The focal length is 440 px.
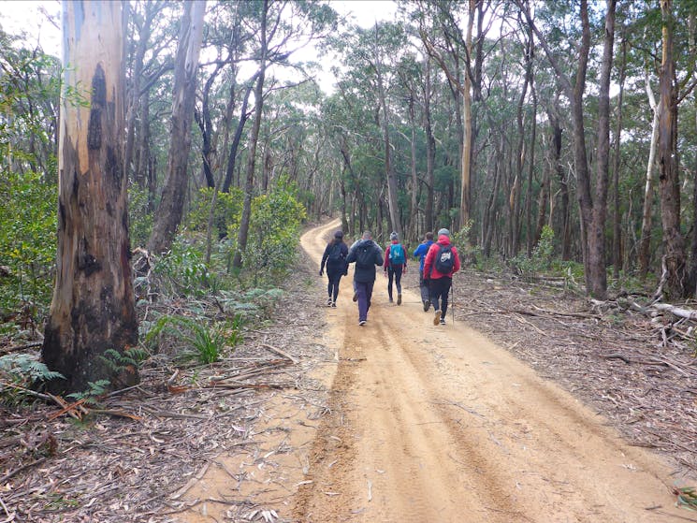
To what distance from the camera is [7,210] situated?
557 cm

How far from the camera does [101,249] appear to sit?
4199mm

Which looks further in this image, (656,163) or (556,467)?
(656,163)

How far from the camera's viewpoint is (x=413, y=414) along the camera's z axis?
168 inches

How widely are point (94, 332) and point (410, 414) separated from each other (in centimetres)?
309

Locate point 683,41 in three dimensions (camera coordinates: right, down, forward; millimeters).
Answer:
(11051, -7254, 14609)

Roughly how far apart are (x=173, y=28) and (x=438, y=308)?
16802 mm

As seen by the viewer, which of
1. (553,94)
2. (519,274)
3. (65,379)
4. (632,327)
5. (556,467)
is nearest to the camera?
(556,467)

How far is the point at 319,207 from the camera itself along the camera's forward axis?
5625cm

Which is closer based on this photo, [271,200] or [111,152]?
[111,152]

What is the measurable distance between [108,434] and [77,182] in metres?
2.28

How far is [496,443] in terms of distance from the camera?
3.76 m

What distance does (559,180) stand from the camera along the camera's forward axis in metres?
21.8

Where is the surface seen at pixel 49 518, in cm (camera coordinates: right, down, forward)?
(-186, 160, 275)

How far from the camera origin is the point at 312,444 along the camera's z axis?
3.67 metres

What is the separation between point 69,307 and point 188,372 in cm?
156

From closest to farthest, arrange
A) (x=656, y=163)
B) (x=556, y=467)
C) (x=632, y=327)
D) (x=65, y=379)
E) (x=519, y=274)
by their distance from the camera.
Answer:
(x=556, y=467)
(x=65, y=379)
(x=632, y=327)
(x=519, y=274)
(x=656, y=163)

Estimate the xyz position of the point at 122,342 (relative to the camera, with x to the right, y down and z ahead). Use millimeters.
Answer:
(-2219, 798, 4340)

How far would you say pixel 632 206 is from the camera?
29.5 metres

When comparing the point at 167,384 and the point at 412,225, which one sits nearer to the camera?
the point at 167,384

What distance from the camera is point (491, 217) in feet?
92.8

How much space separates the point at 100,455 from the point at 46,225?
3.71 m

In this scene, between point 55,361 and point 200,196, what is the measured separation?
15.0 meters
